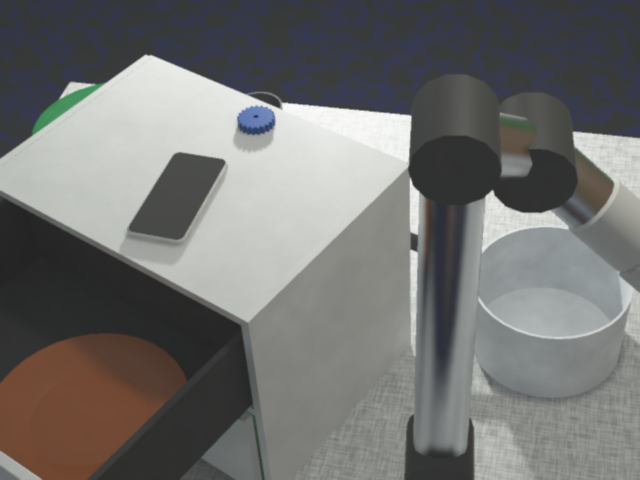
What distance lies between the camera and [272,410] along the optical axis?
1297 mm

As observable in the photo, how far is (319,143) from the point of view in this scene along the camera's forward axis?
138.0 cm

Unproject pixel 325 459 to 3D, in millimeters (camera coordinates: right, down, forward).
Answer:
(7, 268, 1426)

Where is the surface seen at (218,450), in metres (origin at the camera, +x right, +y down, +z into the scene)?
(-0.120, 0.248, 1.377)

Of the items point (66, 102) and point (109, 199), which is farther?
point (66, 102)

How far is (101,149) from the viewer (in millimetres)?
1395

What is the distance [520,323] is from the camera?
156.4 centimetres

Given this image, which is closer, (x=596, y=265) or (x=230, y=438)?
(x=230, y=438)

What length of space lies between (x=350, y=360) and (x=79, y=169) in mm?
396

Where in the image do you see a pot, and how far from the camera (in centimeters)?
(551, 303), 158.7 centimeters

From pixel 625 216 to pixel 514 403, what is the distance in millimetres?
536

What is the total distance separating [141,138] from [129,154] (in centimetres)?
3.2

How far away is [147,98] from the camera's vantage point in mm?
1465

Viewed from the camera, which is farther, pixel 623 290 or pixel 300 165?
pixel 623 290

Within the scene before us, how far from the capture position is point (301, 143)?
4.533 ft

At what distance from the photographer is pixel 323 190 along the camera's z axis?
1318 millimetres

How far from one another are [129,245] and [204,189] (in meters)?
0.11

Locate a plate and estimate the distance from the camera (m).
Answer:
[82,402], 1.297 m

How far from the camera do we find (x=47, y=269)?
4.794 feet
